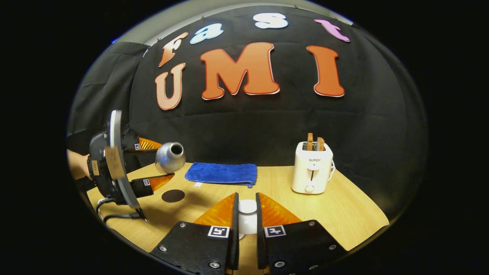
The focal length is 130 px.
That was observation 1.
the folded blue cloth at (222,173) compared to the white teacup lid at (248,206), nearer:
the white teacup lid
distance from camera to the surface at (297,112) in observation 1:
18.8 inches
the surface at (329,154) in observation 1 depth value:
11.4 inches
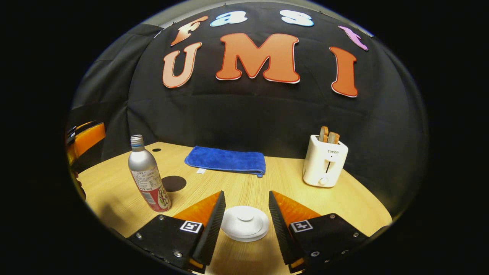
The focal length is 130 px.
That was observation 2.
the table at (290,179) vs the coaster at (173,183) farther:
the table
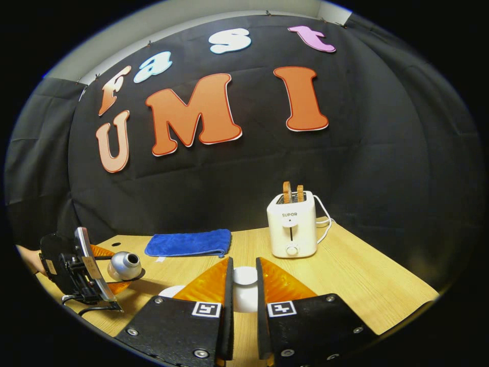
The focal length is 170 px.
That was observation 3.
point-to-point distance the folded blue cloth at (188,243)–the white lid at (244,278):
19.7 inches
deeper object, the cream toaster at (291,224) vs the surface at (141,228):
the surface at (141,228)
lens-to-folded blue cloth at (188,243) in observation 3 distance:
21.1 inches
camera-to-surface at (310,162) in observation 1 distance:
12.2 inches
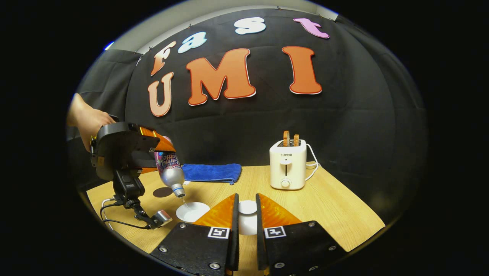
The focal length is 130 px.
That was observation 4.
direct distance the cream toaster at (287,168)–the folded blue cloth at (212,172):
14.4 inches
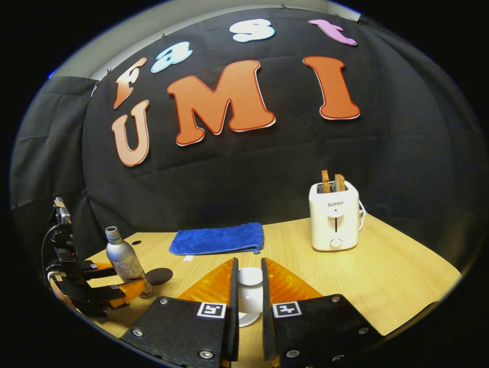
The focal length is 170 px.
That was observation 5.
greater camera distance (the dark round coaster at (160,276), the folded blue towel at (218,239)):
the folded blue towel
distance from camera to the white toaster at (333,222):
12.5 inches
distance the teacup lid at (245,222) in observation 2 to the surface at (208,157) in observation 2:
15.8 inches
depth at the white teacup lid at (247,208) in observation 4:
4.5 inches
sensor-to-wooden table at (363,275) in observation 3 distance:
8.5 inches
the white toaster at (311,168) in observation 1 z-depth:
11.8 inches
